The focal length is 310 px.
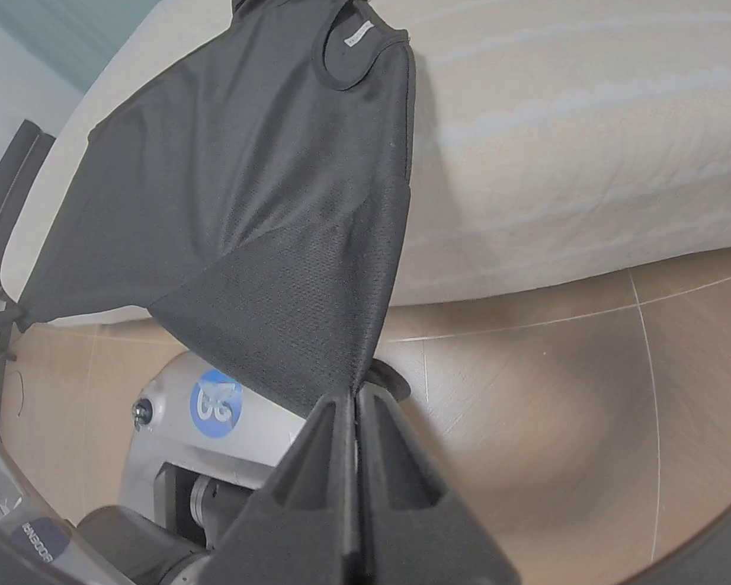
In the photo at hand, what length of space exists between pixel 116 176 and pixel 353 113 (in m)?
0.353

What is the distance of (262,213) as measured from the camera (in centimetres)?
20.8

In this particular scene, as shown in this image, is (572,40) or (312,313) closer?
(312,313)

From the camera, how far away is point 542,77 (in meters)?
0.160

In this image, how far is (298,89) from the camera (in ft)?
0.756

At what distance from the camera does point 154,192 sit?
0.881 feet

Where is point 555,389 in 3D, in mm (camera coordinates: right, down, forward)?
(314, 171, 470)

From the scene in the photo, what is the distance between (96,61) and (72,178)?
225.3cm

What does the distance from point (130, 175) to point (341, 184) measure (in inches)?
12.13

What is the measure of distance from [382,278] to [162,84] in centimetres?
50.0

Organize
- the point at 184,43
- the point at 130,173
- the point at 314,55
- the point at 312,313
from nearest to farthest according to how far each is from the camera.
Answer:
the point at 312,313, the point at 314,55, the point at 130,173, the point at 184,43

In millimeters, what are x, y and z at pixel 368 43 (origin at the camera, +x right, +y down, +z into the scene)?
(5, -212, 210)

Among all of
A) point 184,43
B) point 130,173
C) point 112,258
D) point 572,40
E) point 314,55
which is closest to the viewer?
point 572,40

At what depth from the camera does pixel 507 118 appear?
16.6 cm

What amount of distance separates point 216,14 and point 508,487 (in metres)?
1.012

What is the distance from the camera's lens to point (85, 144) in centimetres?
47.3

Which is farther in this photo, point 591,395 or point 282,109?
point 591,395

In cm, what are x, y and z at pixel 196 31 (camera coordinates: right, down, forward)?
(-33.6, -50.1, 41.4)

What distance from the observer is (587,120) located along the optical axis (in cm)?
15.1

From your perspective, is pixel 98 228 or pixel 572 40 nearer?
pixel 572 40

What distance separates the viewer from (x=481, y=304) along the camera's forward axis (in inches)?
22.20

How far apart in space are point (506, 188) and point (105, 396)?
1.238 meters

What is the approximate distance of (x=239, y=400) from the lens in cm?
37.0
